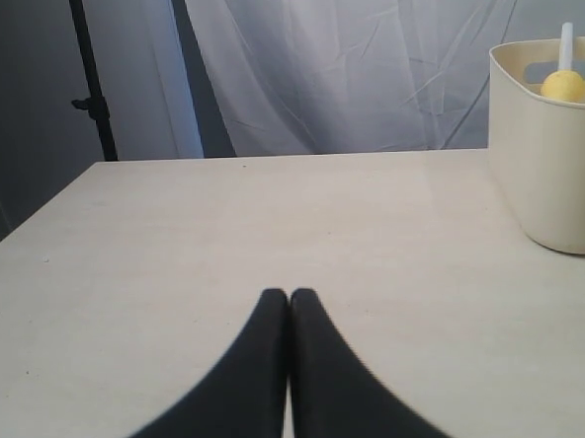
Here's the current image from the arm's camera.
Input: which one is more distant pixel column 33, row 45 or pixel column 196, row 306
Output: pixel column 33, row 45
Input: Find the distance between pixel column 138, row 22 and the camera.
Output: about 95.5 centimeters
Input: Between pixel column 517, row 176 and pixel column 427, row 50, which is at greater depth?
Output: pixel column 427, row 50
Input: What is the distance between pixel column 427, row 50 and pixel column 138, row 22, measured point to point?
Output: about 57.1 centimeters
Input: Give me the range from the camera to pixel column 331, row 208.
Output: about 56.1 centimeters
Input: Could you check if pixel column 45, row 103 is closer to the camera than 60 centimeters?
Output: no
